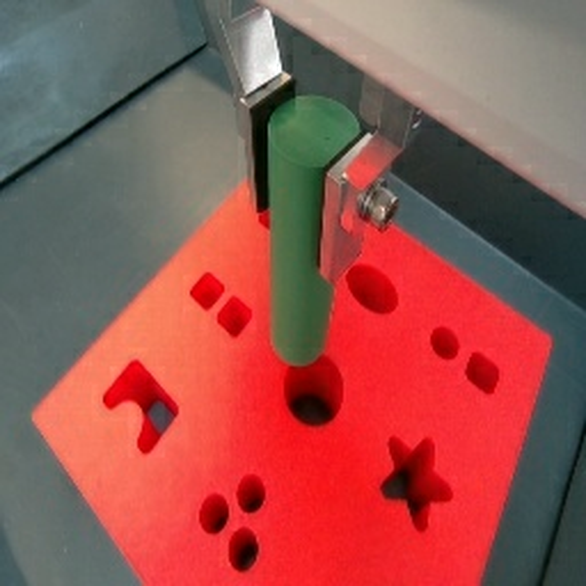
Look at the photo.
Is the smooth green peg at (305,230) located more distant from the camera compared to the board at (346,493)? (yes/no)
No.

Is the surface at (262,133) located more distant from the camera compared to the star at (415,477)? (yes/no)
No.

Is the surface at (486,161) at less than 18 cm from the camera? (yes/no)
No.

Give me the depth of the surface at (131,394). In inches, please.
9.1 in.

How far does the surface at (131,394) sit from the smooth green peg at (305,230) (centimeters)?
15.9 cm.

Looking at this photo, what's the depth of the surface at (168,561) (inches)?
6.8 in.

